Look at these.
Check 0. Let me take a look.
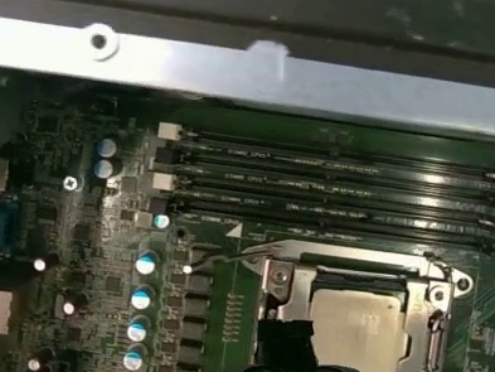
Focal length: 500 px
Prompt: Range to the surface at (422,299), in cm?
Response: Approximately 21.7 centimetres

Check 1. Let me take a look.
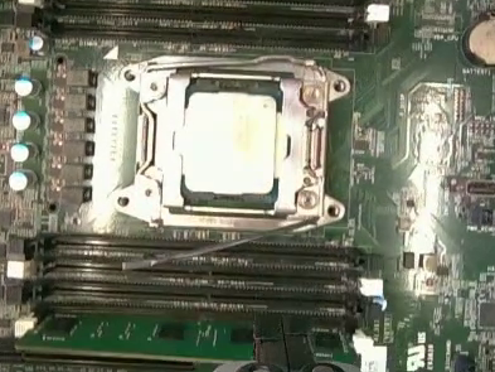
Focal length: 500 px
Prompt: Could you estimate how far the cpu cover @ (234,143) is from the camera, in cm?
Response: Approximately 21.5 centimetres

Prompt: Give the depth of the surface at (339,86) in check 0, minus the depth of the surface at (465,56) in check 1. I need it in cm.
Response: -15.3 centimetres

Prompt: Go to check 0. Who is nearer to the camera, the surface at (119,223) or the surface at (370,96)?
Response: The surface at (370,96)

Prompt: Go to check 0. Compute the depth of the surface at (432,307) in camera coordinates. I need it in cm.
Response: Approximately 21.9 centimetres

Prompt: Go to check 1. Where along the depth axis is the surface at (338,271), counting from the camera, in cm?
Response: Approximately 22.4 centimetres

